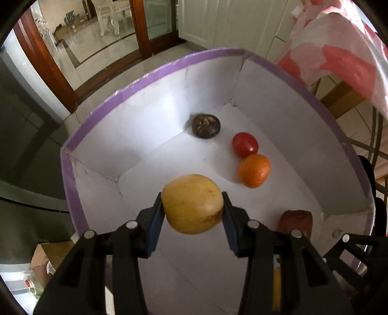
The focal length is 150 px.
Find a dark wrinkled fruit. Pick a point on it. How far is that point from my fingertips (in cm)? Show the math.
Where the fingertips would meet: at (192, 198), depth ≈ 13.1 cm
Dark wrinkled fruit: at (206, 125), depth ≈ 20.3 cm
Ahead = object depth - fingertip depth = 20.3 - 13.1 = 7.2 cm
Right of the fingertips ≈ 1.7 cm
Down from the fingertips ≈ -8.2 cm
Straight-line distance = sqrt(ahead^2 + right^2 + down^2) = sqrt(7.2^2 + 1.7^2 + (-8.2)^2) = 11.0 cm
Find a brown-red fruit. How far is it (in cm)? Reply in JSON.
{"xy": [294, 221], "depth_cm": 13.7}
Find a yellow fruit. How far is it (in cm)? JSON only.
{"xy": [192, 203], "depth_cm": 8.8}
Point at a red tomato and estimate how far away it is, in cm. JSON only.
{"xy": [244, 145], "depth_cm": 18.9}
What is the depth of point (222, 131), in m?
0.224
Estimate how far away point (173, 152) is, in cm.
21.0
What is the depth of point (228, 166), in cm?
20.5
